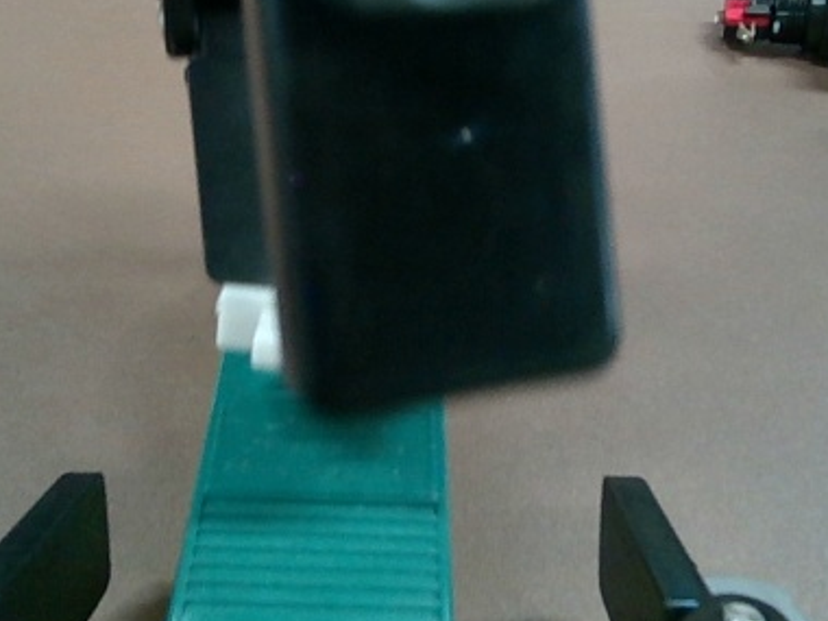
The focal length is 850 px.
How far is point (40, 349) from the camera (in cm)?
20.1
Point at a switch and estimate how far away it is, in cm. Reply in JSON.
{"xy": [317, 565], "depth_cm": 13.1}
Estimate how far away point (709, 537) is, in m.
0.173
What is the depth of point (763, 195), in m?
0.267
